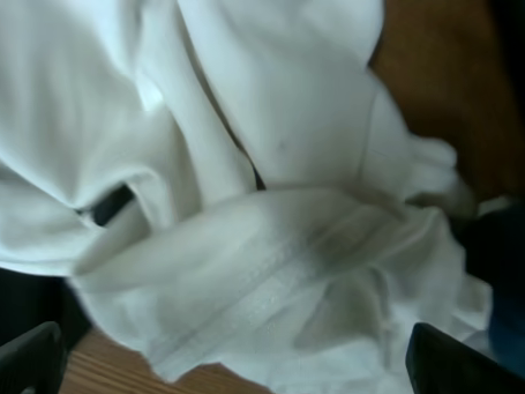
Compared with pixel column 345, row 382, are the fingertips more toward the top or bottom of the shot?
top
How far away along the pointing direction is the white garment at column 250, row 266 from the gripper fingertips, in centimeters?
3.8 centimeters
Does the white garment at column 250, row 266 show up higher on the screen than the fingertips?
yes
